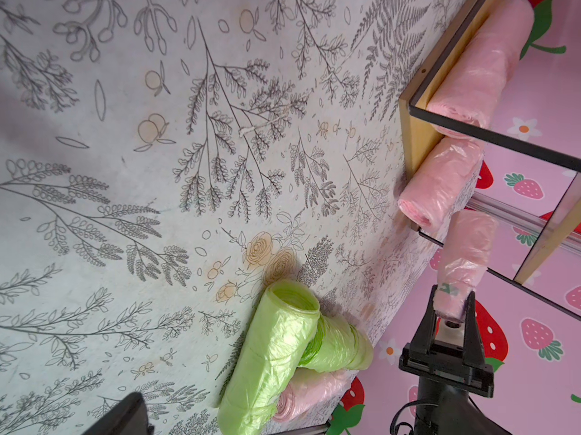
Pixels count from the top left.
For alignment with the outermost pink roll located at [465, 99], how much vertical motion in the tool frame does the gripper need? A rough figure will do.
Up 6 centimetres

Which side would I find the outermost pink roll located at [465, 99] on relative to my fingers, left or right?
Right

Distance of the outermost pink roll located at [465, 99] from the lens? A rough figure will do.
30 centimetres

Quick check: fingertips to the green roll located at [280, 333], along the approach axis, how far? A rough figure will do.
12 centimetres

Does the green roll located at [280, 333] appear on the left or right relative to the tool tip?
Left

